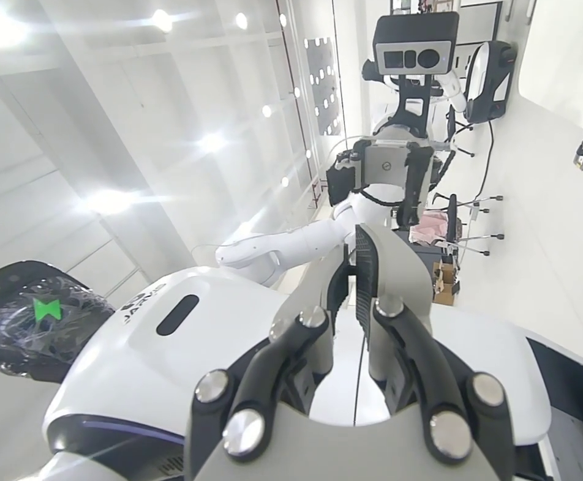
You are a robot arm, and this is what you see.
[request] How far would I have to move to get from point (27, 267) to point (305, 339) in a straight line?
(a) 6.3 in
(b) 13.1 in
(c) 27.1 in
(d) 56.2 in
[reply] c
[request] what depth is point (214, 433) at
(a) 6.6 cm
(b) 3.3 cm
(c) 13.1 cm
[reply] a
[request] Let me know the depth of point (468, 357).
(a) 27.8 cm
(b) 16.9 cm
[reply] a
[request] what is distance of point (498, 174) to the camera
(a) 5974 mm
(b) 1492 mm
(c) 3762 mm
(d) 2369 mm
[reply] d
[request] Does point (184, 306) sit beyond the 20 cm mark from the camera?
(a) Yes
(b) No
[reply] a
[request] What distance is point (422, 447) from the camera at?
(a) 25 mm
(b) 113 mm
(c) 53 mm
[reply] c
